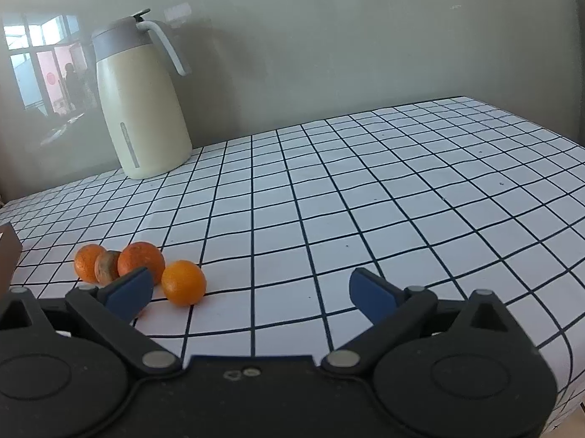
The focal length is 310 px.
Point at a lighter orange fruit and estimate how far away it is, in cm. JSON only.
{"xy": [184, 281], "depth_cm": 21.5}
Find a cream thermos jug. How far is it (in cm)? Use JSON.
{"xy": [139, 101], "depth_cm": 45.4}
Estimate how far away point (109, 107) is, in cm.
46.0
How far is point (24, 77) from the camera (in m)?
0.547
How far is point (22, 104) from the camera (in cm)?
57.3
